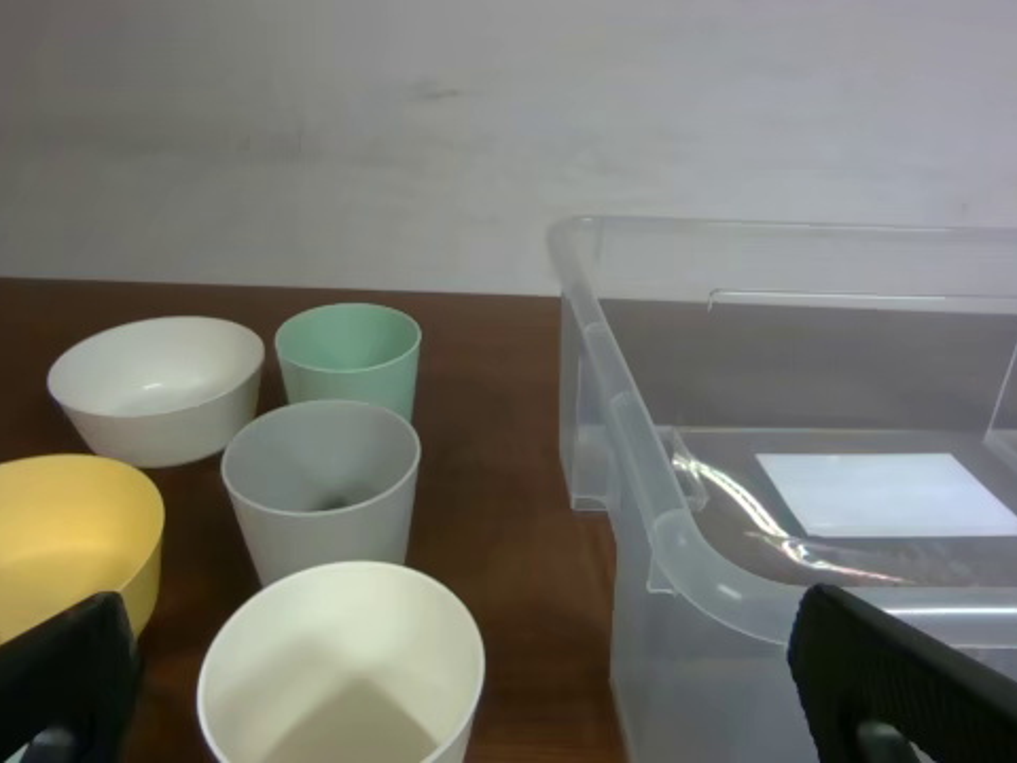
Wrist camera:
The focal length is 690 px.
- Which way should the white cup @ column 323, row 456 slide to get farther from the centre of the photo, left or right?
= left
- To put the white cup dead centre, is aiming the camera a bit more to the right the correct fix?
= no
